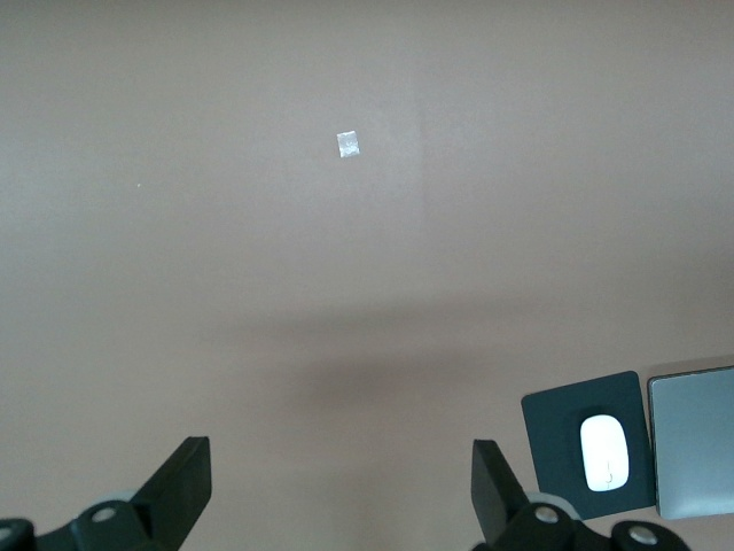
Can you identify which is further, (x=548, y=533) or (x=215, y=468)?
(x=215, y=468)

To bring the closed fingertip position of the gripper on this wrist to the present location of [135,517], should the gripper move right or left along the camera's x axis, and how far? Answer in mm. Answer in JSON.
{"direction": "left", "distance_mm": 47}

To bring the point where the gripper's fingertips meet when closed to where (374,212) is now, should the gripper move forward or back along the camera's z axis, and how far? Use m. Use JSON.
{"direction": "forward", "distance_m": 0.415}

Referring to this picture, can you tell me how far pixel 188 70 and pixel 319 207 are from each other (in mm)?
236

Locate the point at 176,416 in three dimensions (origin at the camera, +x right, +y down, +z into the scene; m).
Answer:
(-0.276, 0.192, 0.628)

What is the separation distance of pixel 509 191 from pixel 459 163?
74 mm

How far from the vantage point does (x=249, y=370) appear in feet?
2.018

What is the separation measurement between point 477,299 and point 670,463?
1.180 feet

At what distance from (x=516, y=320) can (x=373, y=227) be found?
229 millimetres

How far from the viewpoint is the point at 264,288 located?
1.962 feet

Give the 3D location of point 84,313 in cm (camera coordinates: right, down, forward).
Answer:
(-39.5, 4.6, 60.9)

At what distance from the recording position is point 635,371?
60.2 centimetres

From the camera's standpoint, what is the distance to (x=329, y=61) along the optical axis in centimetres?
55.1

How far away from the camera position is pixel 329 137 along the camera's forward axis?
1.857 ft

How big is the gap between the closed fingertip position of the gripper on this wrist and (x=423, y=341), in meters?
0.447

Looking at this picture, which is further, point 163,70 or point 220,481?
point 220,481

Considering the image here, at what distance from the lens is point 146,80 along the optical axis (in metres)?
0.560

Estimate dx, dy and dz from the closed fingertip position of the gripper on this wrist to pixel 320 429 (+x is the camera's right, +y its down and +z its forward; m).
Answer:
(-0.060, 0.148, 0.461)

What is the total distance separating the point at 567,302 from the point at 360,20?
44.6 cm

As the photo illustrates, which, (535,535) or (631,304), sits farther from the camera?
(631,304)

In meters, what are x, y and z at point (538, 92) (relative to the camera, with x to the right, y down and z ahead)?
(0.209, -0.234, 0.551)

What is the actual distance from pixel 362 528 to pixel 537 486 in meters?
0.259

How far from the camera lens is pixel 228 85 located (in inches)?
22.00

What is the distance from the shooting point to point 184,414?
2.057ft

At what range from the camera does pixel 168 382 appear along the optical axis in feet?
2.037
